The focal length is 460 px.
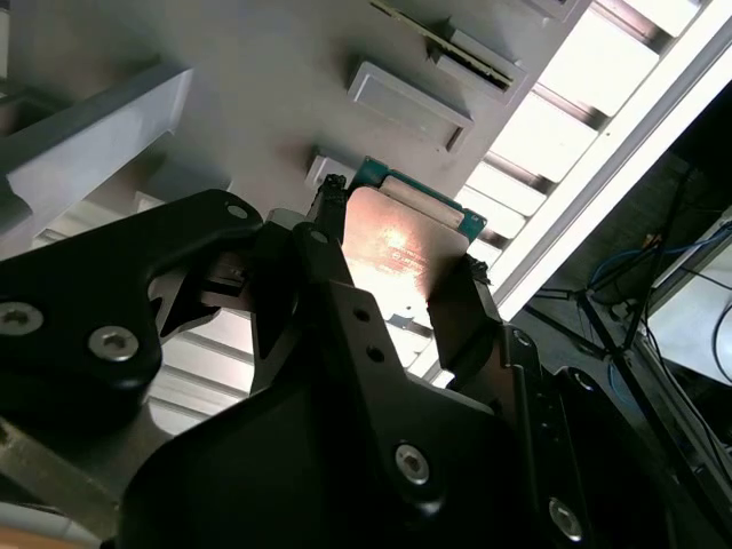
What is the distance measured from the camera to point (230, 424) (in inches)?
2.51

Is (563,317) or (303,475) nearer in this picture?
(303,475)

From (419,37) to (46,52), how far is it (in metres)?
0.169

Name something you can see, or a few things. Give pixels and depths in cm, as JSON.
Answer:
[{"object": "cpu", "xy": [400, 246], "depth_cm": 14.5}, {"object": "grey fixture plate", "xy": [228, 81], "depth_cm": 20.9}]

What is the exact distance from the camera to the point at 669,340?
1.242m

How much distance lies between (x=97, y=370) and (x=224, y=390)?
30.2 centimetres

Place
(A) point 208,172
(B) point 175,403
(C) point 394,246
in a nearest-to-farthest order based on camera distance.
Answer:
(C) point 394,246, (A) point 208,172, (B) point 175,403

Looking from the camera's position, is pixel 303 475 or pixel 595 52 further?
pixel 595 52

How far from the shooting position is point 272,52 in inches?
7.93

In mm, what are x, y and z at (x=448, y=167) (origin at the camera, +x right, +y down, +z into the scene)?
(43, -53, 230)

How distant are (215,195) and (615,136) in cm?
20.7

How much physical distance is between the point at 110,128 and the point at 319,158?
9.2cm

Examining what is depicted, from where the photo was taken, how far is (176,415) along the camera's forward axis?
359 mm

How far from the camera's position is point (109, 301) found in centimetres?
6.9

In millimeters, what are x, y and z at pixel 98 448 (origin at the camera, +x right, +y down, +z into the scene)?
(-36, 24, 61)

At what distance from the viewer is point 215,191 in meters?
0.109

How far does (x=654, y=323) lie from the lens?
1.206 metres

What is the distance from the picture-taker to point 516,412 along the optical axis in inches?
3.38
